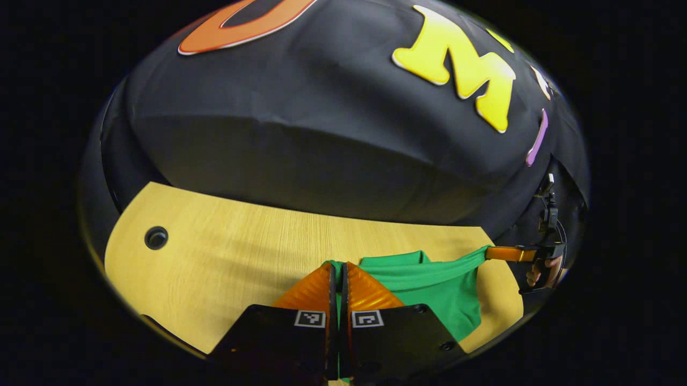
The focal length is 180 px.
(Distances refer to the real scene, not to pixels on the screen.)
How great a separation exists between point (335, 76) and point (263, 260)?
12.01 inches

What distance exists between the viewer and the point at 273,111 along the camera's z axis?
198 millimetres

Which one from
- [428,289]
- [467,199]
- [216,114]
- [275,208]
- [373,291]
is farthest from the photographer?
[467,199]

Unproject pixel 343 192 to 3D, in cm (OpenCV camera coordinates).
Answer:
(0.4, -0.9, 30.7)

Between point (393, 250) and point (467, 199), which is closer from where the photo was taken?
point (393, 250)

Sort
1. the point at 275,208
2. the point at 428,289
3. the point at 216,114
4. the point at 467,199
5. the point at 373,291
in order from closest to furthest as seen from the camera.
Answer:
the point at 373,291 → the point at 216,114 → the point at 428,289 → the point at 275,208 → the point at 467,199

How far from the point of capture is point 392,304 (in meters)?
0.08

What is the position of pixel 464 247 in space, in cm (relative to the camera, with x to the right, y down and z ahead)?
(33.9, 15.9, 36.6)

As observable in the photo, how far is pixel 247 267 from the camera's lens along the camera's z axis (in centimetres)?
18.9

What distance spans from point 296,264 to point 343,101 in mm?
270

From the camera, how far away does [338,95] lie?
197mm

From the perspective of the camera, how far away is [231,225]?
23.7cm

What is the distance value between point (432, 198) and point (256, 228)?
0.36 m

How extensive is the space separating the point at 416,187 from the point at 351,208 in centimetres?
13.9

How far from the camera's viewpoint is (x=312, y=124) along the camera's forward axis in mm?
220

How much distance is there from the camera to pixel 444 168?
296 mm

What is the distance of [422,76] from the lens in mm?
181

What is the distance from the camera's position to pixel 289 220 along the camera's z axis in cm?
29.5

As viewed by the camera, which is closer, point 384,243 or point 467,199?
point 384,243

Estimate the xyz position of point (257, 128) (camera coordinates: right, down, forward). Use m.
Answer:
(-0.122, -0.111, 0.210)

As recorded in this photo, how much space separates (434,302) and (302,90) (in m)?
0.42

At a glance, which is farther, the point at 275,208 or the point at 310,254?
the point at 275,208

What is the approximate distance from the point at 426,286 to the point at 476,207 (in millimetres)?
351
